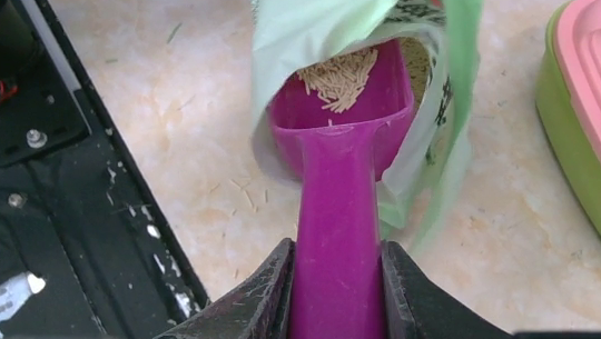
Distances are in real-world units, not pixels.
The distance separating pixel 475,190 and pixel 223,132 is roughly 0.219 m.
Measured in 3D, the distance from pixel 413,298 to pixel 333,256 is 0.032 m.
A string stretched from pixel 323,23 to pixel 260,211 would measure 0.215 m.
From the viewpoint of this photo, pixel 475,190 is 0.397 m away.
In camera coordinates, pixel 323,23 has a depth of 0.192 m.
Relative to the camera, pixel 260,211 sits at a depth of 0.383 m.
Seen from the camera, pixel 223,132 lies at a depth of 0.414 m.
